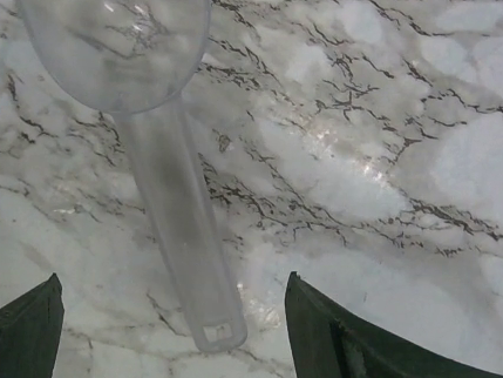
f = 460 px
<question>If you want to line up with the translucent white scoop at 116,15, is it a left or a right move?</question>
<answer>left</answer>
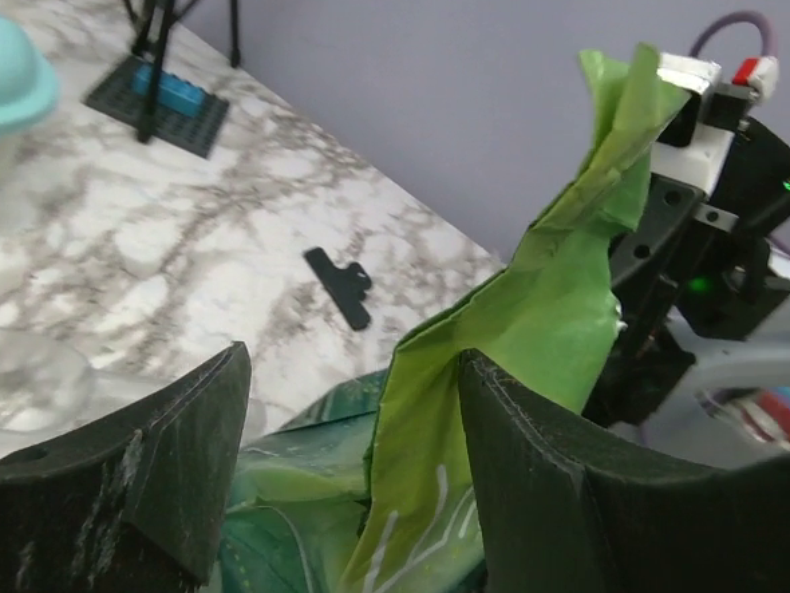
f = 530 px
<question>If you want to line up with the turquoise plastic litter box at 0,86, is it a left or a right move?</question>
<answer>left</answer>
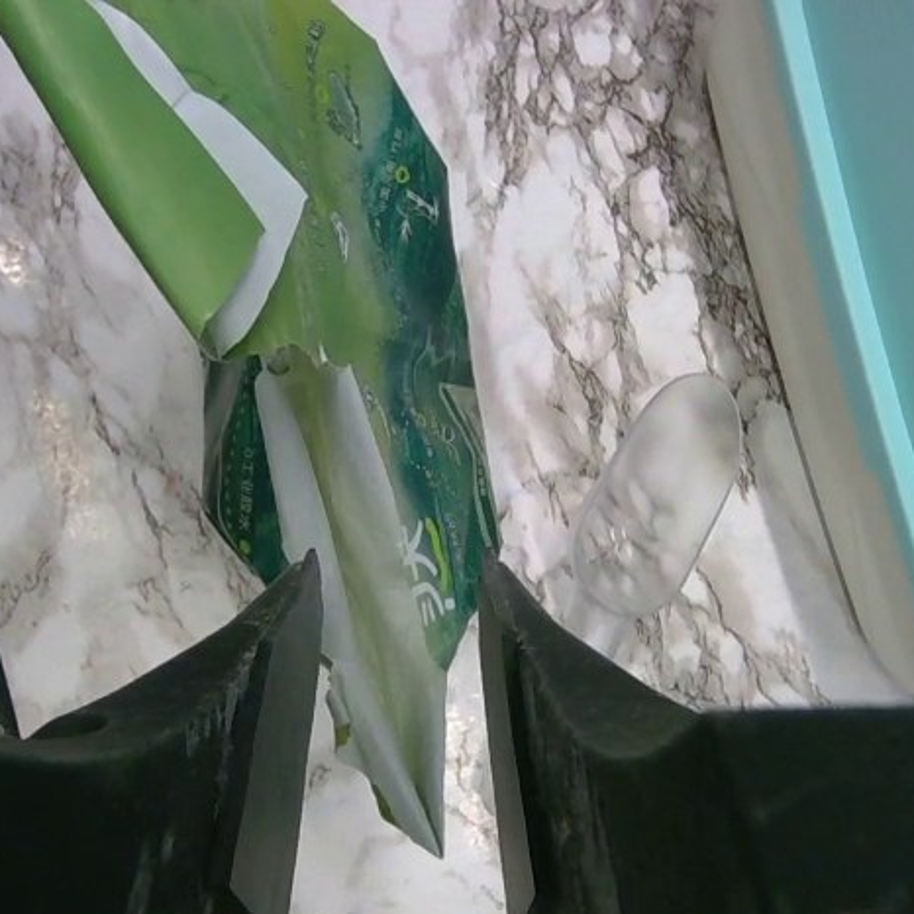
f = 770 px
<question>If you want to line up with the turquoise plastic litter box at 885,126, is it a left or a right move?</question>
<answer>right</answer>
